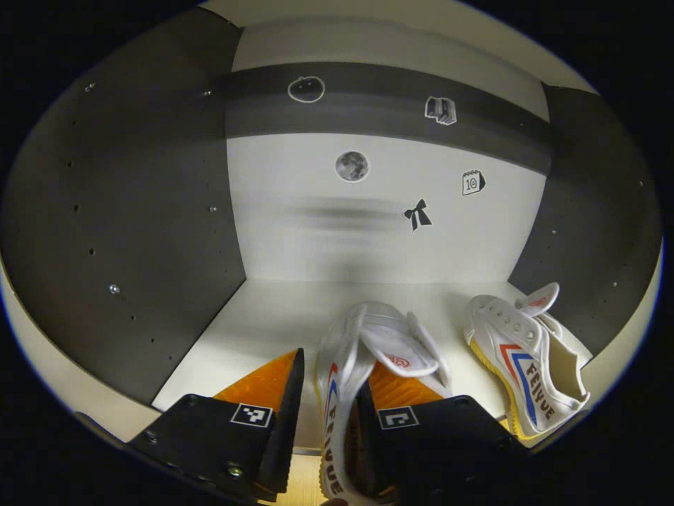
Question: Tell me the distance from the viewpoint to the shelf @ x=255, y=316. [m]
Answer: 0.246 m

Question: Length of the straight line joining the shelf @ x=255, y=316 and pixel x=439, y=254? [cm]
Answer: 27.7 cm

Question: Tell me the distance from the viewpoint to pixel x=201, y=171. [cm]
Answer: 18.7 cm

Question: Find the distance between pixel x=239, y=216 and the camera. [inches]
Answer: 11.2 in

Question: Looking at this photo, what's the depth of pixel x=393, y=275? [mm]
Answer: 343 mm

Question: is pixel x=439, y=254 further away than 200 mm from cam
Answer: Yes

